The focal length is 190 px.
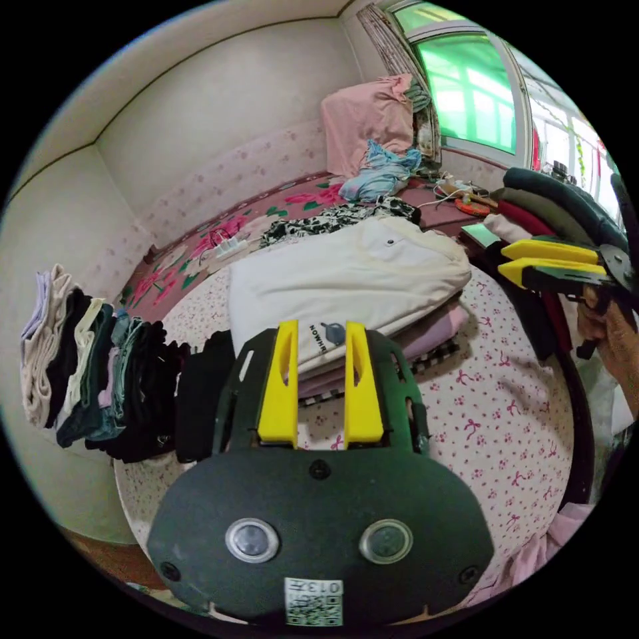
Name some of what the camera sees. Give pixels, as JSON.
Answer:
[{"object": "folded white garment", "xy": [346, 280]}, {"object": "bow-print cloth", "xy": [506, 413]}]

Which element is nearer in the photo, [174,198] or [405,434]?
[405,434]

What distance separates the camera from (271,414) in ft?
0.222

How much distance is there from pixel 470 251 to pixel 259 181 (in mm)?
2110

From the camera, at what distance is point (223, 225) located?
131.2 cm

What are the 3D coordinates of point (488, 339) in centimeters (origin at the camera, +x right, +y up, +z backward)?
(29.5, -2.6, -25.3)

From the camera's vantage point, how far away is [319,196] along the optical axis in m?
1.101

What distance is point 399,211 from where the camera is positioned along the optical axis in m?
0.583

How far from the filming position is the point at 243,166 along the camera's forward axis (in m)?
1.398

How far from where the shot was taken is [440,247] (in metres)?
0.231

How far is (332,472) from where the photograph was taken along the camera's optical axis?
44mm

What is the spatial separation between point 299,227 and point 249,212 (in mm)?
877

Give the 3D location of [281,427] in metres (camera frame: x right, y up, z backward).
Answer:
(-0.015, -0.039, -0.063)

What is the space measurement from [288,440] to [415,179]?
1.521 meters

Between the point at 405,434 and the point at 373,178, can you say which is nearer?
the point at 405,434

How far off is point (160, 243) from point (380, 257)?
255.4 cm

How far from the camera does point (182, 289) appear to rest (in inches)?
31.06

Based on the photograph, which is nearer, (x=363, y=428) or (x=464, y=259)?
(x=363, y=428)
